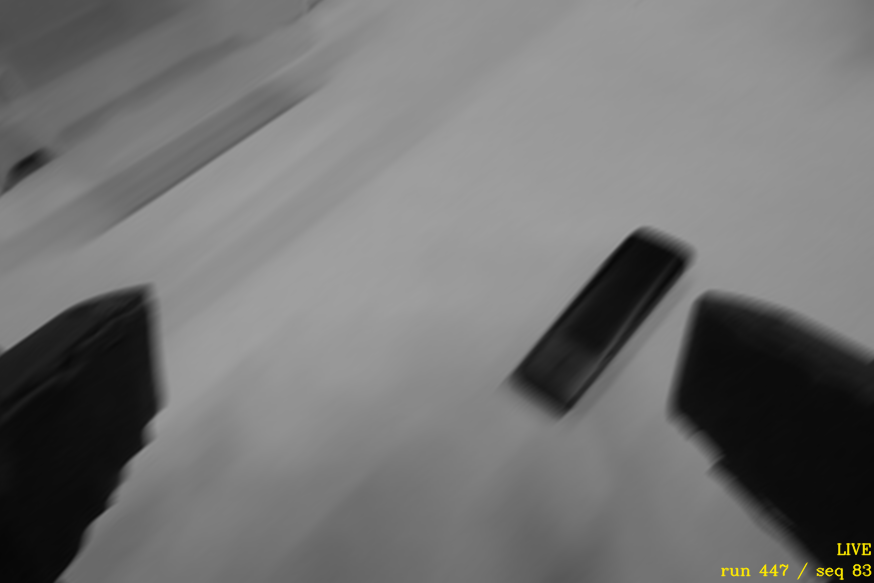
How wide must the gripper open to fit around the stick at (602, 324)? 0.017 meters
